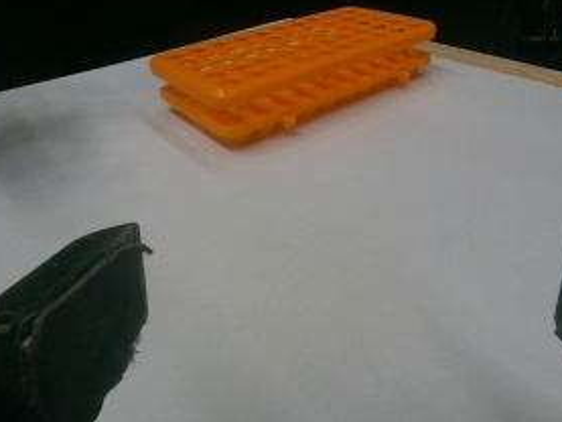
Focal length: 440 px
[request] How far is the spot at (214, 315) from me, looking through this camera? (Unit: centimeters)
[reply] About 21.0cm
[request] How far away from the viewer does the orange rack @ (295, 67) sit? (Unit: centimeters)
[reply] About 33.7cm
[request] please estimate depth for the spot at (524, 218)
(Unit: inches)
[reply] About 9.7in
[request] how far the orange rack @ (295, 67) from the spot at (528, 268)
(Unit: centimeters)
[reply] About 21.7cm
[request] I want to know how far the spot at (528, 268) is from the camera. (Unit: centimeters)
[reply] About 21.4cm
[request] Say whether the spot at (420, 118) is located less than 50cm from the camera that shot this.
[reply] Yes
